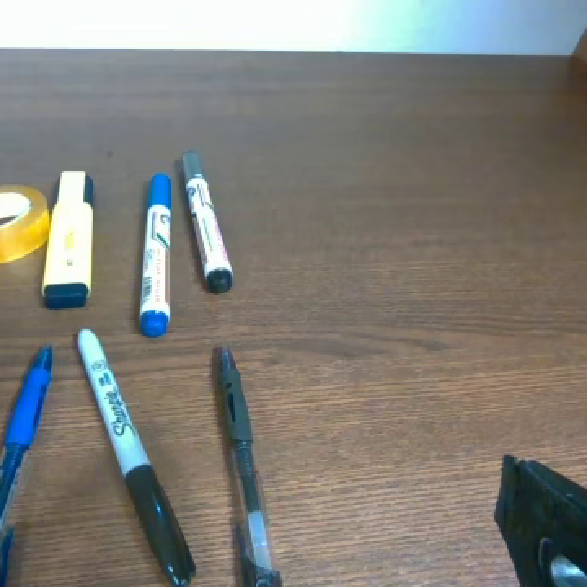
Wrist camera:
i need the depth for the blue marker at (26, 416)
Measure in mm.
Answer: 239
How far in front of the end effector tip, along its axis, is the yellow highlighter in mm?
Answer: 220
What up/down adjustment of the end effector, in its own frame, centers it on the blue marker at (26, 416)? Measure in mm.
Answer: 80 down
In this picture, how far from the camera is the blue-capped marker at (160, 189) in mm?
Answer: 359
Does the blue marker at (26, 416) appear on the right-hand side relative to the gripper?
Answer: No
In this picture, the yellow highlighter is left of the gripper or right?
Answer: left
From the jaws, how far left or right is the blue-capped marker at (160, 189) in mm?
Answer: 61 left
